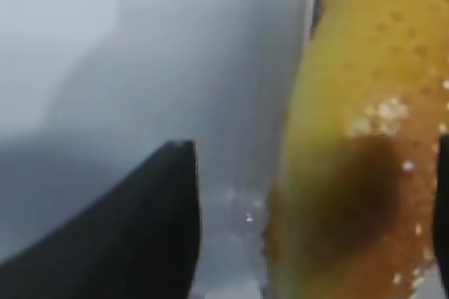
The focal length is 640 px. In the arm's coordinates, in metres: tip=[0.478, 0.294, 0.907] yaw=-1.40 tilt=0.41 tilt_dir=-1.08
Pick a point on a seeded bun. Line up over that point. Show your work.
Seeded bun: pixel (384, 83)
Spot straight below the gripper: (310, 202)
Gap right in the image ~ 0.016 m
Gap up in the image ~ 0.022 m
Image right, in the arm's axes = (cos(yaw), sin(yaw)) = (cos(-1.40), sin(-1.40)) = (0.170, -0.985)
Image up, in the arm's axes = (-sin(yaw), cos(yaw)) = (0.985, 0.170)
Move = gap right * image right + gap up * image up = 0.016 * (0.170, -0.985) + 0.022 * (0.985, 0.170) = (0.024, -0.012) m
Target = tip + move = (0.478, 0.294) + (0.024, -0.012) = (0.502, 0.282) m
Distance to move = sqrt(0.024**2 + (-0.012)**2) = 0.027 m
Lined up to begin with (within 0.02 m)? 0.027 >= 0.02, so no
